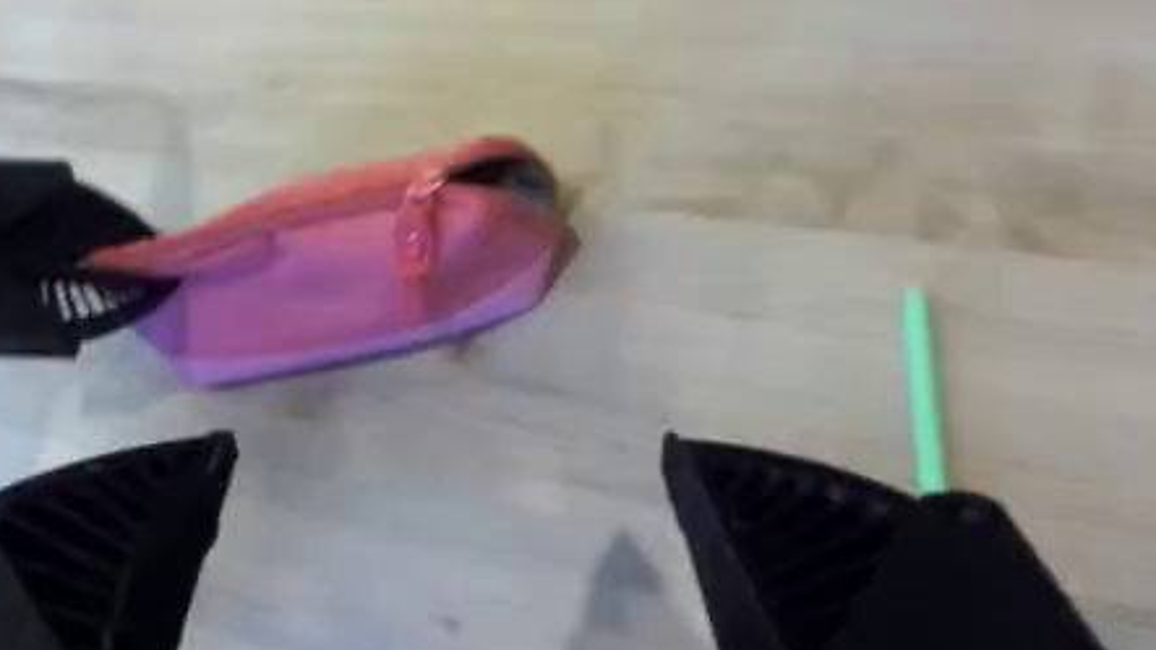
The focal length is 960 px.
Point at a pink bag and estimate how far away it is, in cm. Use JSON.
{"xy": [390, 254], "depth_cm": 41.7}
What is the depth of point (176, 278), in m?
0.45
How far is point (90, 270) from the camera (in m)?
0.45
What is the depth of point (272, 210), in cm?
42.6
